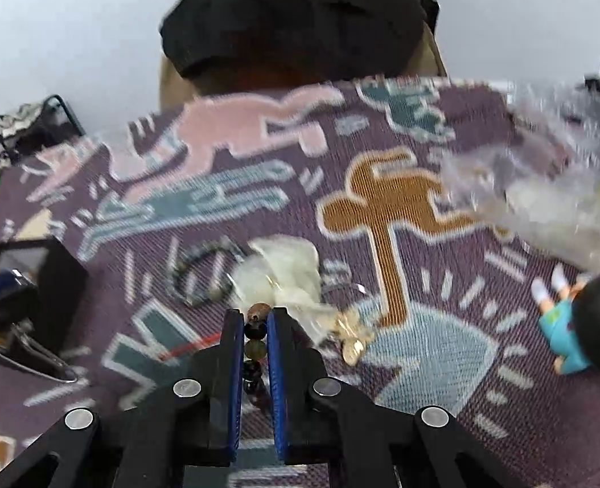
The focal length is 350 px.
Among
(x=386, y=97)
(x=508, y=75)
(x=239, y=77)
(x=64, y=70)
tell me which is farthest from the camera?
(x=64, y=70)

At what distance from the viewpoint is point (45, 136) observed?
4.691 ft

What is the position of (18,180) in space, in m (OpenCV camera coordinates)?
(-0.442, -0.099, 0.417)

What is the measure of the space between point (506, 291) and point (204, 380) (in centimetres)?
24.2

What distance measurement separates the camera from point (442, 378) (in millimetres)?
207

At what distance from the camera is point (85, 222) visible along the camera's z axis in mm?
345

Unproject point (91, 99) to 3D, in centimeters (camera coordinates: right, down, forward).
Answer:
(-109.1, -77.6, 151.5)

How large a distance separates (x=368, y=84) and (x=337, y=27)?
0.531 feet

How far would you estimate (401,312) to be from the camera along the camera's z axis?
24.1 centimetres

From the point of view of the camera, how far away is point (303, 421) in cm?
7.3

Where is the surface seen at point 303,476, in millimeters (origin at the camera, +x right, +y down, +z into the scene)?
(7, 141, 179)

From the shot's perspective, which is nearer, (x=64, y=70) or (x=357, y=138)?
(x=357, y=138)

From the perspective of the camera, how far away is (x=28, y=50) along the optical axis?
46.65 inches

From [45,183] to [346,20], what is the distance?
1.743 feet

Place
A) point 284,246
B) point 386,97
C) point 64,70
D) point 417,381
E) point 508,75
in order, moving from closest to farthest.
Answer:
point 417,381, point 284,246, point 386,97, point 508,75, point 64,70

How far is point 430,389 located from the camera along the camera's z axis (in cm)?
20.4

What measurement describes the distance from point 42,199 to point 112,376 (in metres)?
0.315

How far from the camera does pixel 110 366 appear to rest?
0.770 feet

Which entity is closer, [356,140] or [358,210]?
[358,210]

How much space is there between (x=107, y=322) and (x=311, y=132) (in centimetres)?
28.9

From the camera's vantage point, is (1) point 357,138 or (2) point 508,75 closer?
(1) point 357,138

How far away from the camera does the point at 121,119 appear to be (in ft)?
5.432

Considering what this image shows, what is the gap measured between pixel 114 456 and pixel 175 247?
10.23 inches
